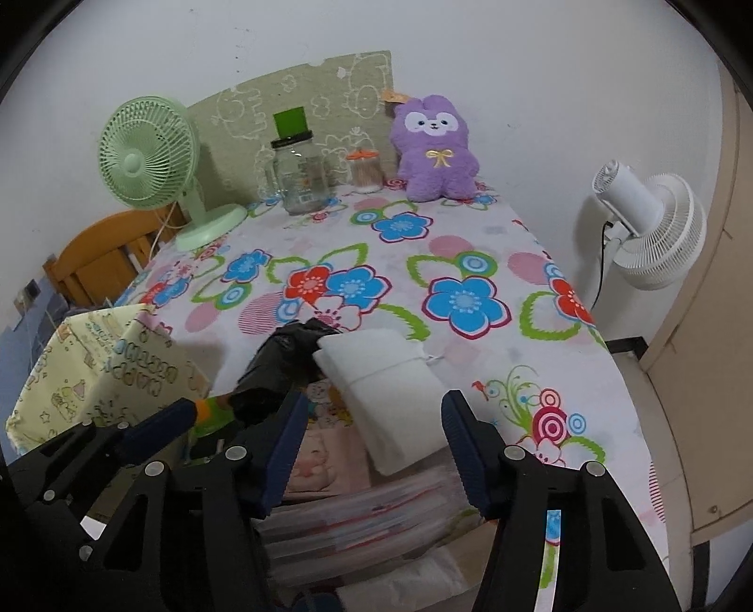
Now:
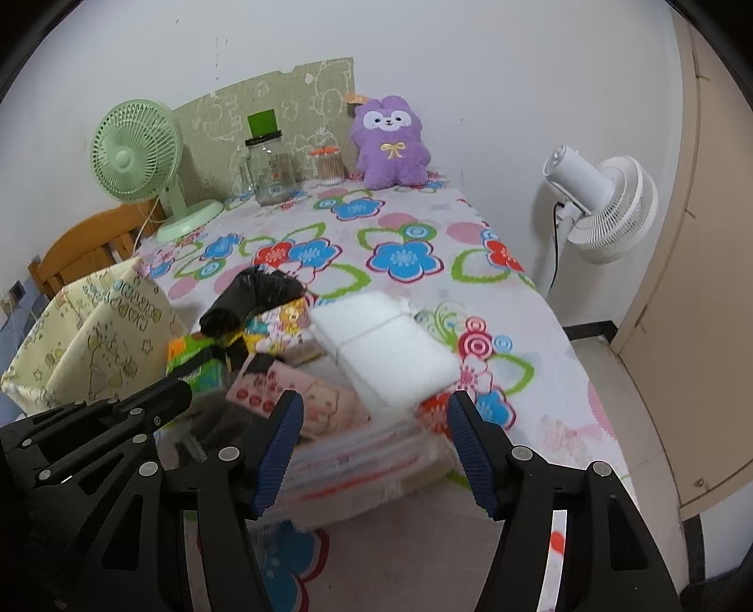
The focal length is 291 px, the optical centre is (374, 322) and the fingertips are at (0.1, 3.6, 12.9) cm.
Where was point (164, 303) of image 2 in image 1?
[181, 354]
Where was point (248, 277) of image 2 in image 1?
[287, 338]
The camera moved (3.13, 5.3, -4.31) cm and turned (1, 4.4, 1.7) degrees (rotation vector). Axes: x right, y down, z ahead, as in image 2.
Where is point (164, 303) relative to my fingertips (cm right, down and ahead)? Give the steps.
Match in image 1: (181, 354)
Lens distortion: too large to triangulate
Depth by eye ≈ 22.1 cm
Right of the camera ≈ -19.6 cm
Down from the camera ≈ -1.8 cm
From the fingertips = (right, down, depth) − fingertips = (-19.6, -1.8, 22.1) − (0.1, 3.6, 12.9) = (-19.7, -5.4, 9.2) cm
Would closing now pinch that exact spot? no
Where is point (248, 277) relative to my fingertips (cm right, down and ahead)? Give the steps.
Match in image 1: (287, 338)
Lens distortion: small
With the camera's turn undone = (287, 338) rotated by (-1, -4.4, -1.7) degrees = (263, 347)
Disparity in y = 347 − 277 = 70 px
Pixels from centre = 347 − 322 = 25 px
Depth = (focal length × move down − pixels from centre × move ahead) ÷ disparity = (291 × 5.3 − 25 × (-4.31)) ÷ 70 = (1542.3 − (-107.75)) ÷ 70 = 1650.05 ÷ 70 = 23.6 cm
Right of the camera ≈ -11.0 cm
Down from the camera ≈ -4.0 cm
From the fingertips = (right, down, depth) − fingertips = (-11.0, -4.0, 23.6) − (0.1, 3.6, 12.9) = (-11.1, -7.6, 10.7) cm
Would closing now pinch that exact spot? no
